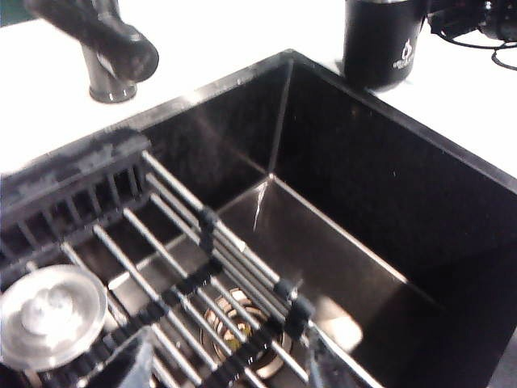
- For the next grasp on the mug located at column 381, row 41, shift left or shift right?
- right
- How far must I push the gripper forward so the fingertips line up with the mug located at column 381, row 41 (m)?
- 0.374m
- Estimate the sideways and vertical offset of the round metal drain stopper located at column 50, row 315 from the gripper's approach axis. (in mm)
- left 159mm, down 141mm
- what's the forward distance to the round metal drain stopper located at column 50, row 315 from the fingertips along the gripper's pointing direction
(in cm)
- 13.9cm
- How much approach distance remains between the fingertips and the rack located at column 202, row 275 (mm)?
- 199mm
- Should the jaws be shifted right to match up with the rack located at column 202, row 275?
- no
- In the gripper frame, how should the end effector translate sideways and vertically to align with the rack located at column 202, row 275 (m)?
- left 0.052m, down 0.153m
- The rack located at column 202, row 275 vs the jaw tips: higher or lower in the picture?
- higher
